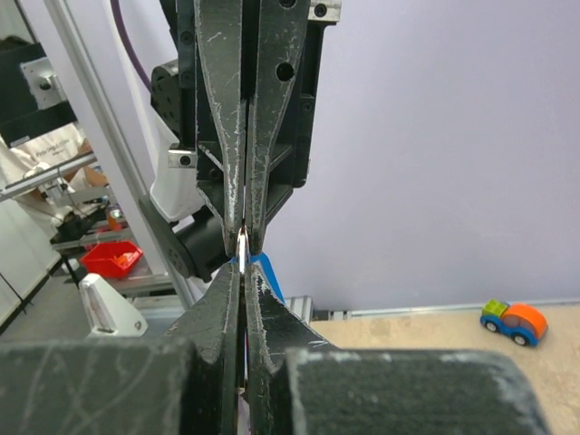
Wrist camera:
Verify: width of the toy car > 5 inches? No
